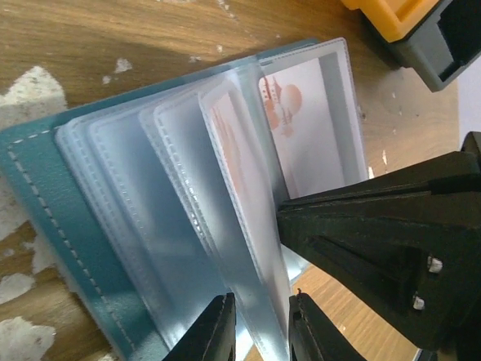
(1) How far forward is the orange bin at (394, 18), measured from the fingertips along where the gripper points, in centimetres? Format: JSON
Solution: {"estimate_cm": 13.0}
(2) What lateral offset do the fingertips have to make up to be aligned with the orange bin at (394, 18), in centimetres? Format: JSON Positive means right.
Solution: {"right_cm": 7.3}
